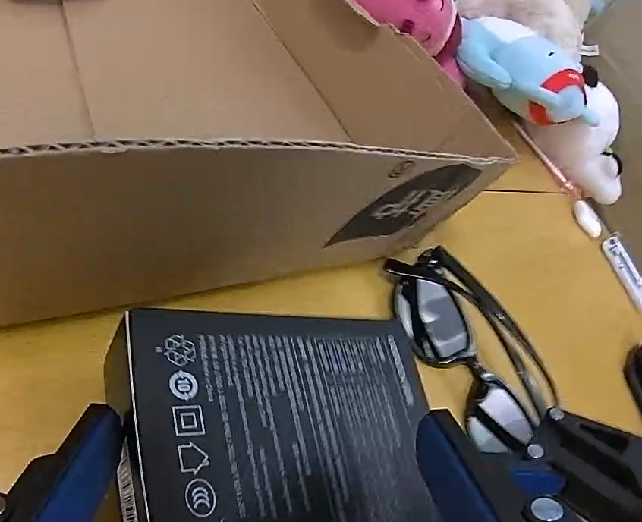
> How far away does the black box at (297, 488) sit from the point where this was shot? (Unit: cm)
11.0
> 4 cm — is the open cardboard carton at (83, 184) closer than that to the camera?
no
> Which is closer: the spot at pixel (540, 466), the spot at pixel (282, 476)?
spot at pixel (282, 476)
